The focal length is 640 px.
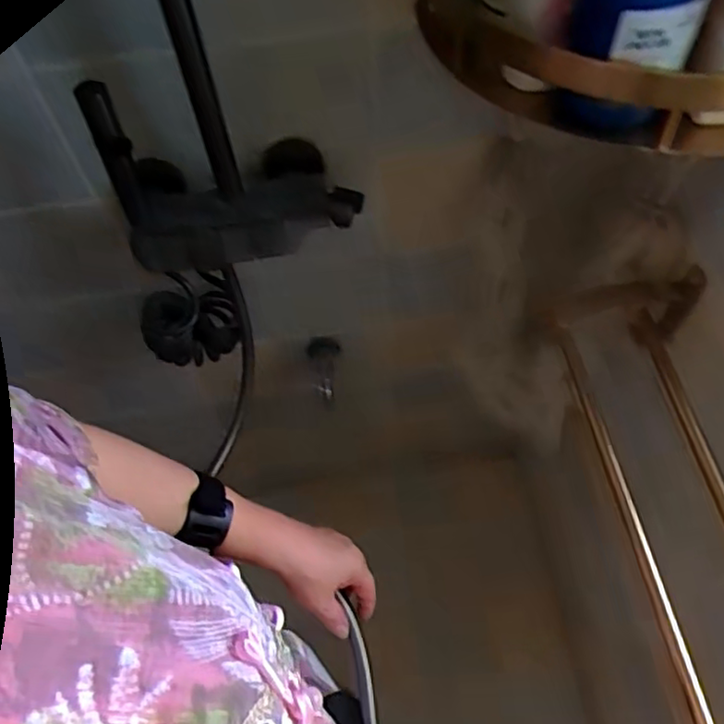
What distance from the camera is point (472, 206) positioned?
29.33 inches

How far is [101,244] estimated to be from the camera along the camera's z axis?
0.705m

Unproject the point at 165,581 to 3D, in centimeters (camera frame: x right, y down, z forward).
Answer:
(-7.7, 8.6, 25.2)

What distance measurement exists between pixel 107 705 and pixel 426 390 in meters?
0.832

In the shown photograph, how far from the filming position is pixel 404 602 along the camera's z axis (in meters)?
1.196

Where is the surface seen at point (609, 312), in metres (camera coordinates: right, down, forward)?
(0.265, -0.053, 0.689)

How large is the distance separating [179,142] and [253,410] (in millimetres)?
511

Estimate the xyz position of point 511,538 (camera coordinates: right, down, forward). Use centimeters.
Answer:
(26.8, 31.7, 115.7)

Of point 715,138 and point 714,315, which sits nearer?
point 715,138

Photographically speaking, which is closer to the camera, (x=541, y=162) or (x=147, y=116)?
(x=147, y=116)

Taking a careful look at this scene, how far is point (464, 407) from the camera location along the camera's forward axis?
1.033 meters

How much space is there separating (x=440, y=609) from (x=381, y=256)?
2.239 ft

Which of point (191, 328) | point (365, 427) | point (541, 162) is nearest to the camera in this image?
point (541, 162)

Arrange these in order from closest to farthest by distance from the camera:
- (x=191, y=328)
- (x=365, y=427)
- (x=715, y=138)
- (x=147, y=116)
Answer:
(x=715, y=138) < (x=147, y=116) < (x=191, y=328) < (x=365, y=427)

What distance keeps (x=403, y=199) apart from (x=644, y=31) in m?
0.396

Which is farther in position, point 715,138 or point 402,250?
point 402,250

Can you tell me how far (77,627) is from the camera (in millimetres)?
224

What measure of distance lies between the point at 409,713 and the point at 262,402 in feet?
1.969

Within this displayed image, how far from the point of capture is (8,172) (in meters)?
0.642

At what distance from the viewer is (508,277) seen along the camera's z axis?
813mm

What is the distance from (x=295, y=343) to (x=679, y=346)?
511 millimetres

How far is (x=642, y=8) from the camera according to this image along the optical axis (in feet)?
1.226

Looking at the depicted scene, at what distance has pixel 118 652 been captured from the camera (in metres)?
0.229
